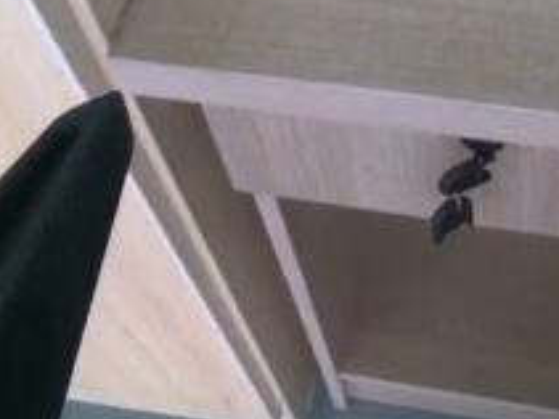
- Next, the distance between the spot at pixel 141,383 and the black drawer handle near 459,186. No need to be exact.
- approximately 57 centimetres
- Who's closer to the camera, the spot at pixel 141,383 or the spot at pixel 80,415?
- the spot at pixel 141,383
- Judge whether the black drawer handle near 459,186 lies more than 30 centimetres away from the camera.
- yes
